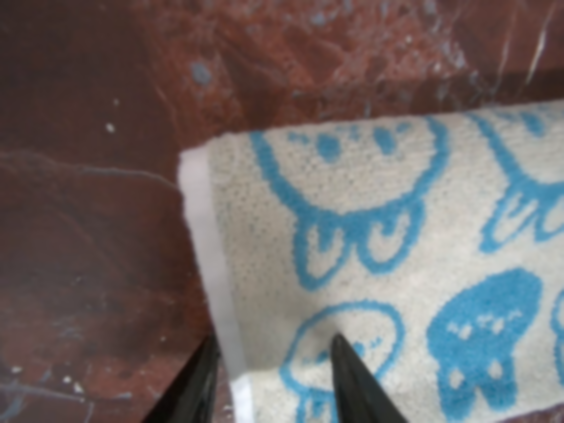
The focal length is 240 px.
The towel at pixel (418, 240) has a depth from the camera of 7.6cm.
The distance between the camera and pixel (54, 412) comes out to 9.1cm.
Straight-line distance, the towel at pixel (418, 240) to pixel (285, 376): 6.6cm.
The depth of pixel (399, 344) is 9.6cm.
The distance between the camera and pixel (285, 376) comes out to 9.1cm.
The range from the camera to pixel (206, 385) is 7.8cm.
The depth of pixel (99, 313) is 8.0cm.
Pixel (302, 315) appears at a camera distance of 8.1cm.
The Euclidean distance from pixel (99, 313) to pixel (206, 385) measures 4.3cm.
